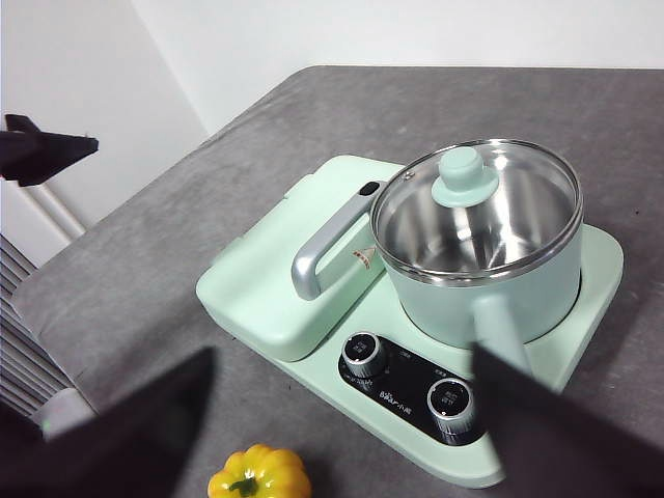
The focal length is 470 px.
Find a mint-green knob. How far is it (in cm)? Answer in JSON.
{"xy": [467, 182], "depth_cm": 33.2}
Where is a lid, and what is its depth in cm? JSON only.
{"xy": [478, 212], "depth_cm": 34.7}
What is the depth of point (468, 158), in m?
0.330
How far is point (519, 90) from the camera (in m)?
0.723
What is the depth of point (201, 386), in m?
0.113
